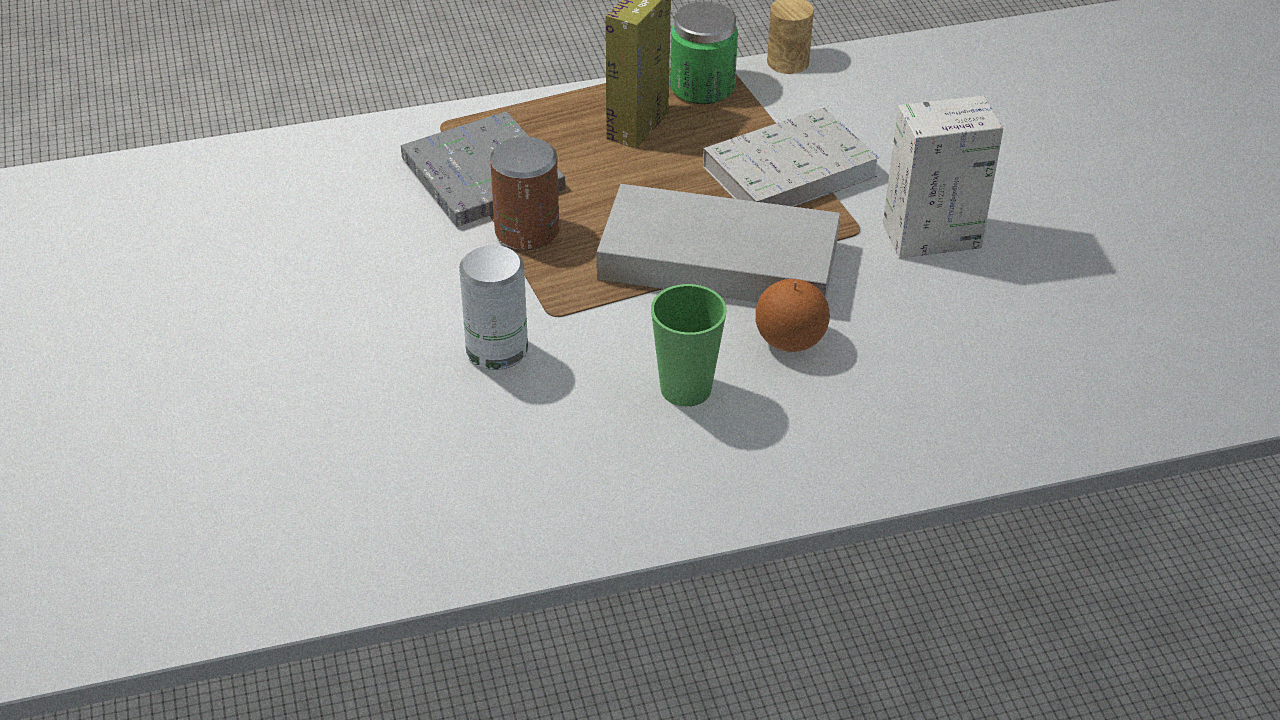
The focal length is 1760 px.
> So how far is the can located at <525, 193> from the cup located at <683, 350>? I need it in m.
0.30
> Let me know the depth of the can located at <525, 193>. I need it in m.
1.93
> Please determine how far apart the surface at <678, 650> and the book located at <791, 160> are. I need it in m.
0.70
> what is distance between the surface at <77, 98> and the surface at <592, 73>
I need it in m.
0.96
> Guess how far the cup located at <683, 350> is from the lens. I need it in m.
1.75
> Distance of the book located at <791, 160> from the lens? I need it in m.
2.07
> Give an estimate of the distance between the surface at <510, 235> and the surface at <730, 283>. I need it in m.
0.26
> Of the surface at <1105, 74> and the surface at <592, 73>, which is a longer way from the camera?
surface at <592, 73>
